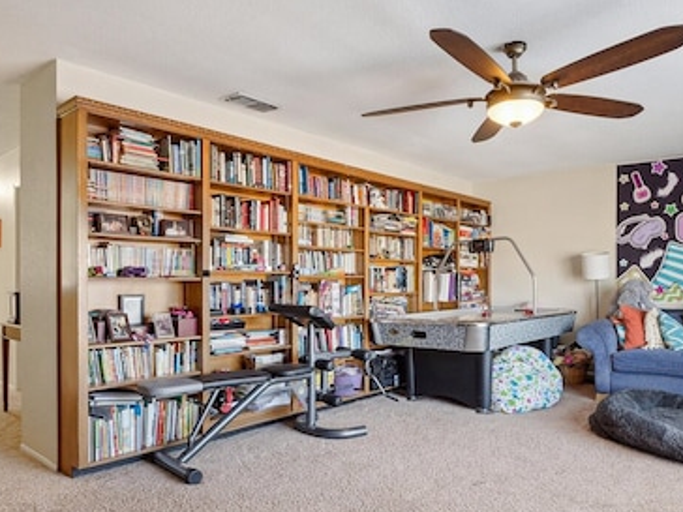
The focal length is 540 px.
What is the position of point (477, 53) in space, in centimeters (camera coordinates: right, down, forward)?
(58, -84, 227)

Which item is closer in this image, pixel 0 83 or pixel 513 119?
pixel 513 119

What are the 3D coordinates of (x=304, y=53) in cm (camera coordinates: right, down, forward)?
(-18, -108, 302)

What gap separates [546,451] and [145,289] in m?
2.76

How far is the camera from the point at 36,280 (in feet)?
11.2

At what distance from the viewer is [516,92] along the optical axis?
261 centimetres

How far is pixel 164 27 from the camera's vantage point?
280 cm

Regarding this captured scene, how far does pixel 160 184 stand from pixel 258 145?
79 cm

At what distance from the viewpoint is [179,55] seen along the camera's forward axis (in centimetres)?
312

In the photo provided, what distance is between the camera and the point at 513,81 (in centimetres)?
263

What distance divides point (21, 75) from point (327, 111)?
1870 mm

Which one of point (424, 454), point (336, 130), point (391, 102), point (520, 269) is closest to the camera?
point (424, 454)

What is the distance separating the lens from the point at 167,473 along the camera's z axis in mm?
3025

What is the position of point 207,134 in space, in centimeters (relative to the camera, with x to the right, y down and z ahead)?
(-86, -79, 372)

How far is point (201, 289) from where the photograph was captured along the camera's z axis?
3656mm

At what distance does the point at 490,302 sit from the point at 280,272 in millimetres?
3177

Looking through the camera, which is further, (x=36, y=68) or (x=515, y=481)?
(x=36, y=68)

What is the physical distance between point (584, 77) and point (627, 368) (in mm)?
2818

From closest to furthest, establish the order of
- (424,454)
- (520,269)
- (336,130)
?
1. (424,454)
2. (336,130)
3. (520,269)

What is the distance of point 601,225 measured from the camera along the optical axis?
5.46 metres

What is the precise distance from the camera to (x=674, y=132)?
13.9 feet

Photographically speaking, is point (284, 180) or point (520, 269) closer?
point (284, 180)

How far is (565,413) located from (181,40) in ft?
11.9
